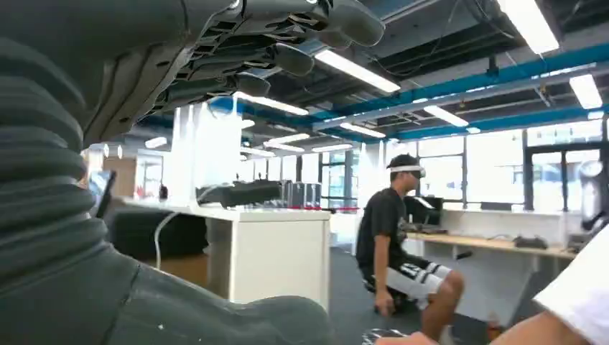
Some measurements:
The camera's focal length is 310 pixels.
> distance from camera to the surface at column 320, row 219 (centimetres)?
56.7
